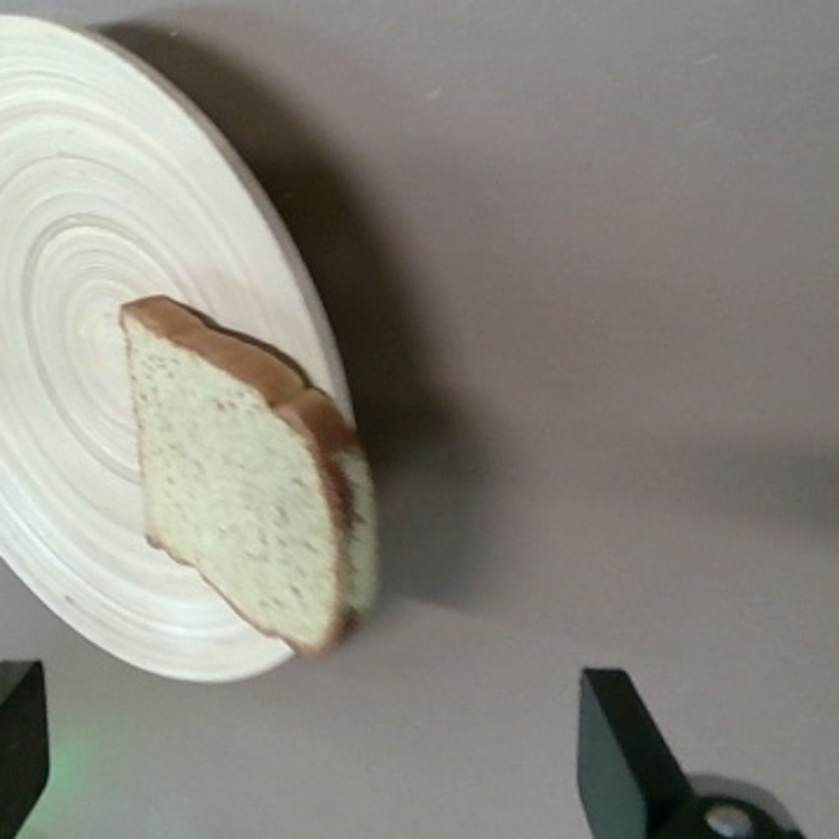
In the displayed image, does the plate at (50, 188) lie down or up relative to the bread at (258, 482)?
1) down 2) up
2

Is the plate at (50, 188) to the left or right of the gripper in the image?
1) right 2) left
2

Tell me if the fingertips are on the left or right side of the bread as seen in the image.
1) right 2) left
1

